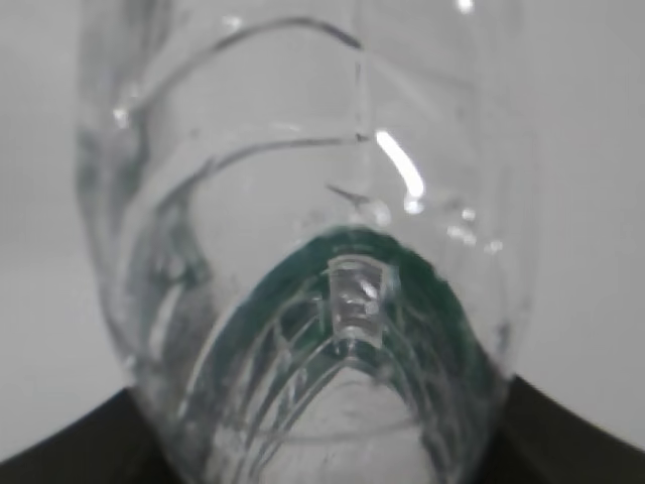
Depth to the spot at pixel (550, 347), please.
31.6 cm

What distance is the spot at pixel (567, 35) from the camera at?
32.2 cm

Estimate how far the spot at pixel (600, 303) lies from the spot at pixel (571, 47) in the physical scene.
16.4 cm

